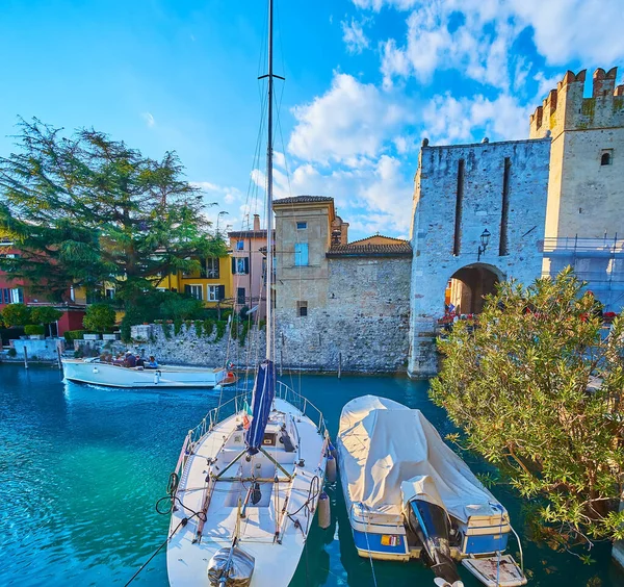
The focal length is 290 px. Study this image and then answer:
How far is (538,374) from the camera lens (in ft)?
17.7

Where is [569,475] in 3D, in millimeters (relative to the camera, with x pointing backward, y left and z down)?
(-4609, -4091, 2884)

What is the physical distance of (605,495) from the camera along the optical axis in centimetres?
473

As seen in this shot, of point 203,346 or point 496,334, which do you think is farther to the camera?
point 203,346

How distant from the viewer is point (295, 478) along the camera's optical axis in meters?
6.11

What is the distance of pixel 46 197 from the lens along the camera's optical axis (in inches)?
829

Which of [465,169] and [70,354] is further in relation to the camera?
[70,354]

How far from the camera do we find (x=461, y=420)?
7.41m

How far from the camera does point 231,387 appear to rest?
55.5 ft

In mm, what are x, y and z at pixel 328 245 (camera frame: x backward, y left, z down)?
(-19109, -1062, -3187)

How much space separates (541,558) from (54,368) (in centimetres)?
2827

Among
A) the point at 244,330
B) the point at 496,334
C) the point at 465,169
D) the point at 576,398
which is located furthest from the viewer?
the point at 244,330

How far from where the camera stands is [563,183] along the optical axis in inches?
796

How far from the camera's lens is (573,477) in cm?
468

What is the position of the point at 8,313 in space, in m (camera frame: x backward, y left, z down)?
(-22.56, 23.59, 1.58)

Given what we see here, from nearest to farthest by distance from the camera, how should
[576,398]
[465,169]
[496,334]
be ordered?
1. [576,398]
2. [496,334]
3. [465,169]

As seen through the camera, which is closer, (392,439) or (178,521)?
(178,521)

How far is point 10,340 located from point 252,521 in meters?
28.6

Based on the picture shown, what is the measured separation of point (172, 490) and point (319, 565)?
11.0ft

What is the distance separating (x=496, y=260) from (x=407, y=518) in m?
15.6

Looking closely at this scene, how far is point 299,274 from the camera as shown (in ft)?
63.6

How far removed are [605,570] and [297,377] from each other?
14.6m

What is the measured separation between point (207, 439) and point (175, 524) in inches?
110
